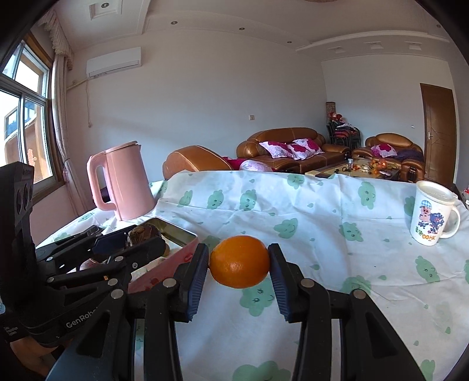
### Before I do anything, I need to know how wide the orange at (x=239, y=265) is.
3.8cm

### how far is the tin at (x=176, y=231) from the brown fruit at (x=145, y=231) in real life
16.4cm

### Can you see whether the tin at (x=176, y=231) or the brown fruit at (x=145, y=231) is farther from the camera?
The tin

